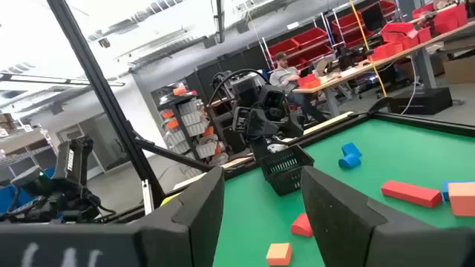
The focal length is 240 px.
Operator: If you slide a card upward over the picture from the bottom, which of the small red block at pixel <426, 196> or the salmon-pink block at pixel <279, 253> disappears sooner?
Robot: The salmon-pink block.
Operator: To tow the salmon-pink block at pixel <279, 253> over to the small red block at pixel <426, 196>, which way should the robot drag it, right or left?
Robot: Right.
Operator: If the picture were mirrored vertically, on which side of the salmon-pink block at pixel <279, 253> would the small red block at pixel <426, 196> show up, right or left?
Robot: Right.
